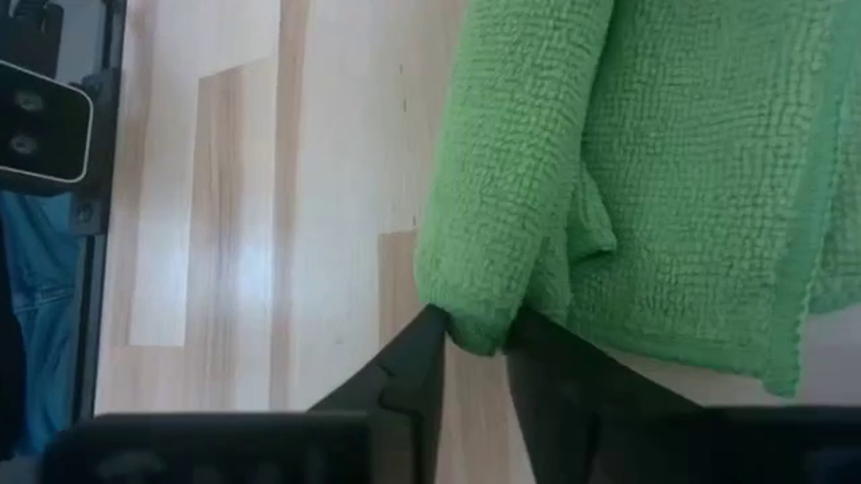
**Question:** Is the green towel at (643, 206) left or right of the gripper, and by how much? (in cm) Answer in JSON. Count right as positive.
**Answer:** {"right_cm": 3.9}

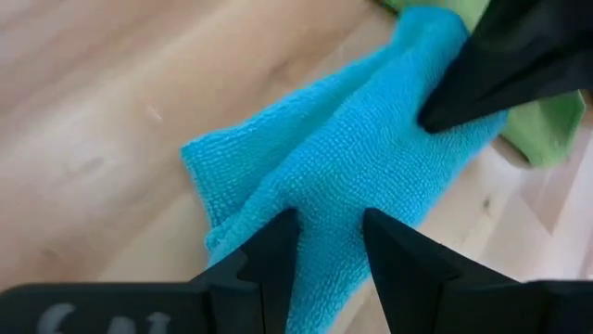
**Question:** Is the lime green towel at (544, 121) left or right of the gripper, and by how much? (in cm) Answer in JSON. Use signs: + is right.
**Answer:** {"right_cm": 14.7}

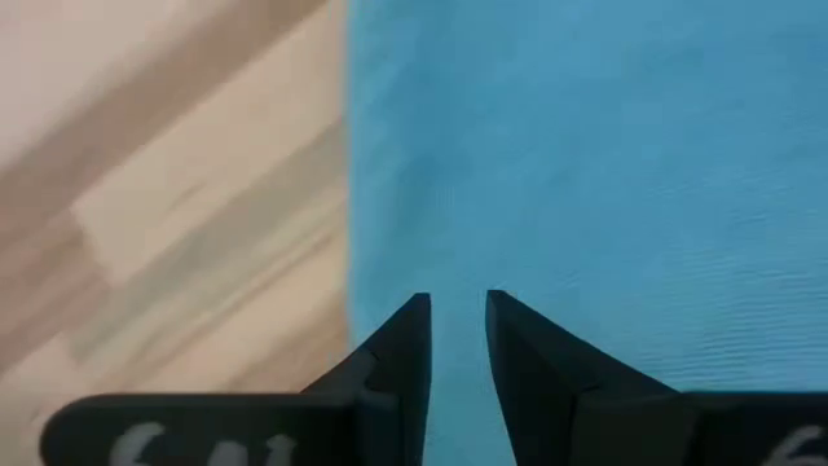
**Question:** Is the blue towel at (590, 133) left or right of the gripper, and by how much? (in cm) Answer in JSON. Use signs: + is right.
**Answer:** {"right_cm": 4.9}

